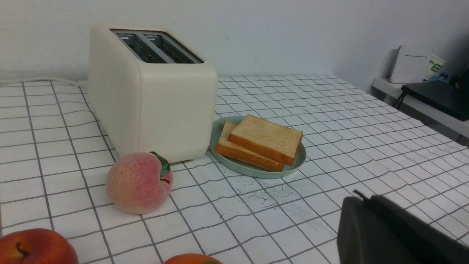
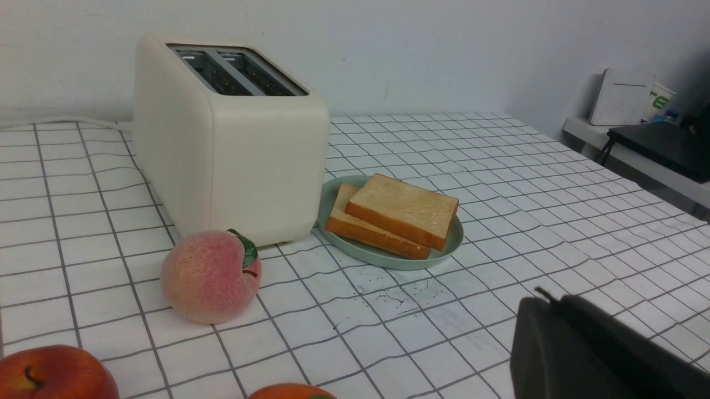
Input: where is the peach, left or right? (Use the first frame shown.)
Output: left
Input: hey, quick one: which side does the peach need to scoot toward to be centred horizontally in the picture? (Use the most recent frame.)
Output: right
